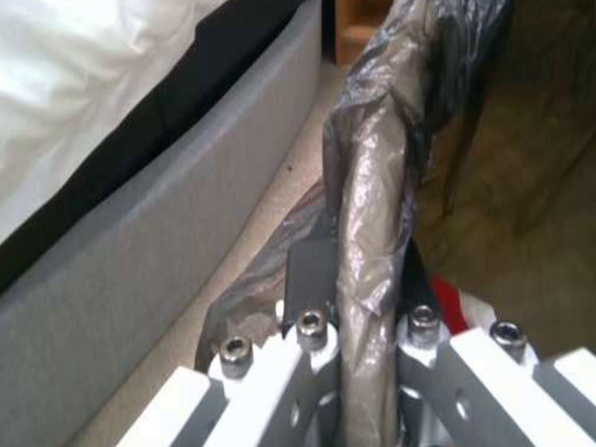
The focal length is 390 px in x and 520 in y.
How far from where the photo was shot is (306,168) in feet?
2.915

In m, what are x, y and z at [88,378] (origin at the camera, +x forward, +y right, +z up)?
(0.523, -0.276, -0.154)

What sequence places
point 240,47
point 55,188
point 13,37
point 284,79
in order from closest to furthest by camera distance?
point 13,37 → point 55,188 → point 240,47 → point 284,79

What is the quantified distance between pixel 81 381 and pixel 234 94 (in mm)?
422

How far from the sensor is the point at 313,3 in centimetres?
101.2

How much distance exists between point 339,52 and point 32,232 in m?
0.972

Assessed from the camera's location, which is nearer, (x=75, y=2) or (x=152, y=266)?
(x=75, y=2)

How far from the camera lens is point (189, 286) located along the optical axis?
658 mm

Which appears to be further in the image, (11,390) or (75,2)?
(11,390)

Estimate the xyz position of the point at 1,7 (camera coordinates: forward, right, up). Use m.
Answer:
(0.314, -0.236, 0.130)

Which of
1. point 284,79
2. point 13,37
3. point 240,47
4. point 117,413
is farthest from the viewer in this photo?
point 284,79

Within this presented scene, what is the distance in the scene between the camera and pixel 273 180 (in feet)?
2.845

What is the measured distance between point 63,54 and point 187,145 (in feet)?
0.832

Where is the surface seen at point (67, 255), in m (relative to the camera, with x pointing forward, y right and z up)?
(0.464, -0.269, -0.028)

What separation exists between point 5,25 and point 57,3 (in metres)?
0.050

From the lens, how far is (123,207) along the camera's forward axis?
1.716 feet

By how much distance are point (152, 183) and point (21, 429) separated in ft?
0.878

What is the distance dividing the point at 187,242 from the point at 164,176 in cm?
9.8

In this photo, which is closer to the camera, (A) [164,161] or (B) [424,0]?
(B) [424,0]

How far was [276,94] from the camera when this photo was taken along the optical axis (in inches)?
32.35

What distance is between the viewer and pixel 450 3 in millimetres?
120

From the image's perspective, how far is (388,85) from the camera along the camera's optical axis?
0.116m

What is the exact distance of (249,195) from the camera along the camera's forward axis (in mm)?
776
